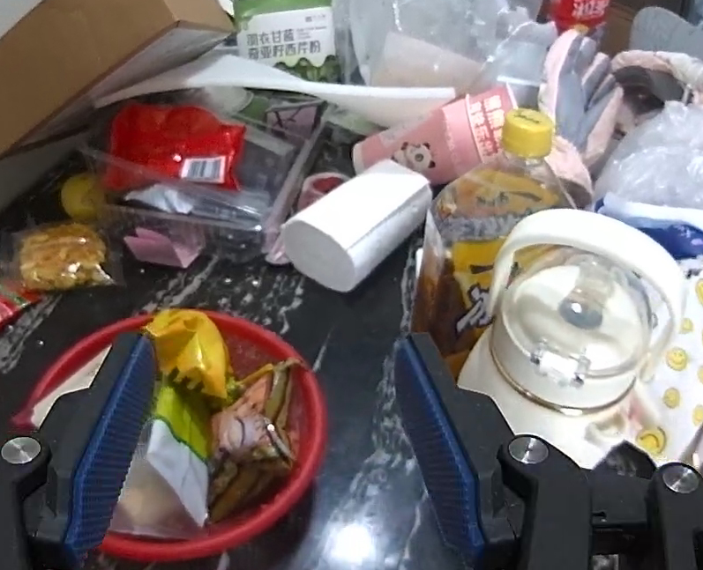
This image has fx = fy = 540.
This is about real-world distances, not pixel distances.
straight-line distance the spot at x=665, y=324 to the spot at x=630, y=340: 20 mm
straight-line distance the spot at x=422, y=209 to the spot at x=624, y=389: 304 mm
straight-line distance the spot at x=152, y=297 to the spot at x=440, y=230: 264 mm
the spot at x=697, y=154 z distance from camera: 424 mm
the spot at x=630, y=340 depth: 222 mm
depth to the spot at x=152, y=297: 450 mm
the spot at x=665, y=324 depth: 220 mm
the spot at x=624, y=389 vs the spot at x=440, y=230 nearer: the spot at x=624, y=389
